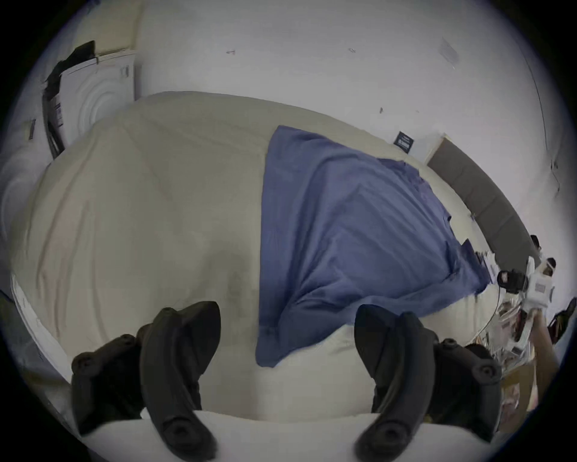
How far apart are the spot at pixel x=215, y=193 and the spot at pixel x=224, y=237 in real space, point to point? 2.8 in
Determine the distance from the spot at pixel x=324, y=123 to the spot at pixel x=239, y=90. 22.2 in
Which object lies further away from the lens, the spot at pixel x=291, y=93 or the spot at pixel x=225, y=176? The spot at pixel x=291, y=93
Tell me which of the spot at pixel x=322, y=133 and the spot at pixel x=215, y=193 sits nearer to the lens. The spot at pixel x=215, y=193
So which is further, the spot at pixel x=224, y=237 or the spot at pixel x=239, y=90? The spot at pixel x=239, y=90
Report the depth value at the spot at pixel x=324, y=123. 25.7 in
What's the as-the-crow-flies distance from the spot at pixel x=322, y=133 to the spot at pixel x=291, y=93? 21.2 in
